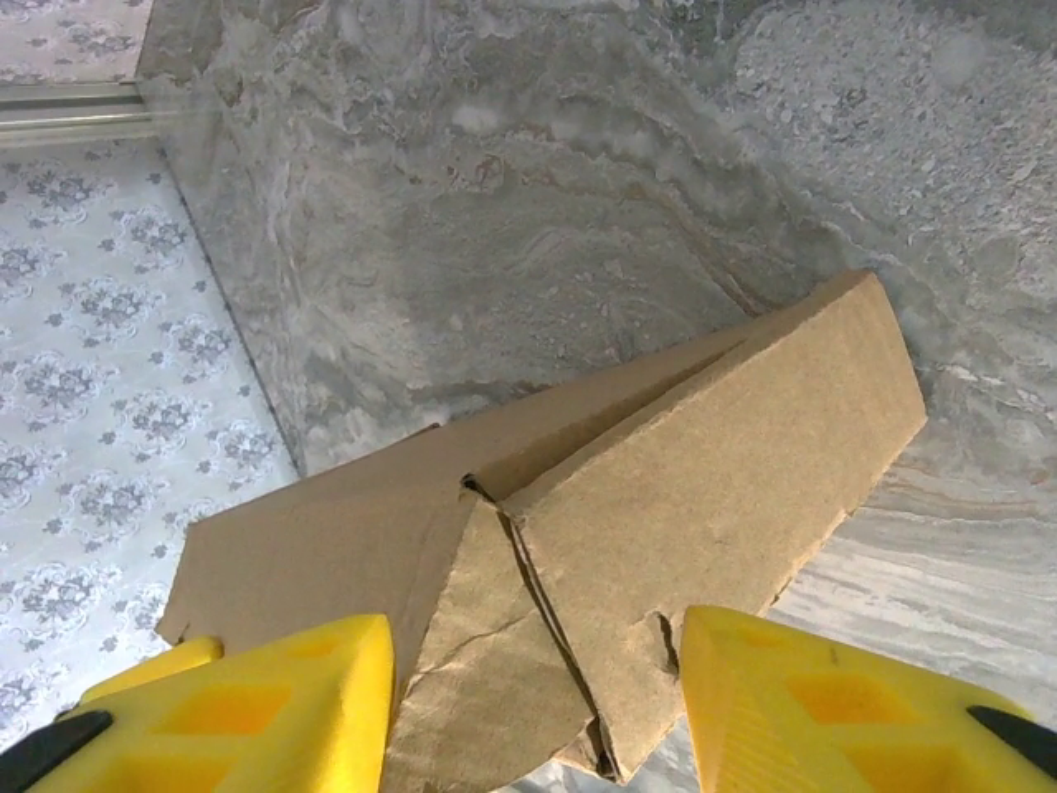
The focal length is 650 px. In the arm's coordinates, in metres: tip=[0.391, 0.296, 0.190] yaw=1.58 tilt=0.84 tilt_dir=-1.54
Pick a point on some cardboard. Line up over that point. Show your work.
Cardboard: at (534, 541)
Going straight down, the gripper lands at: (947, 342)
Gap right in the picture ≈ -0.011 m
Gap up in the picture ≈ 0.006 m, after correcting for the viewing angle (in raw pixels, the point is below the landing spot)
Picture right, in the arm's axes = (cos(yaw), sin(yaw)) = (cos(1.58), sin(1.58)) = (-0.009, 1.000)
Picture up, in the arm's axes = (-sin(yaw), cos(yaw)) = (-1.000, -0.009)
Move = gap right * picture right + gap up * picture up = -0.011 * (-0.009, 1.000) + 0.006 * (-1.000, -0.009) = (-0.006, -0.011) m
Goal = tip + move = (0.391, 0.296) + (-0.006, -0.011) = (0.385, 0.285) m
Length of the move = sqrt((-0.006)^2 + (-0.011)^2) = 0.013 m
Lined up before the move (within 0.02 m)? 0.013 < 0.02, so yes
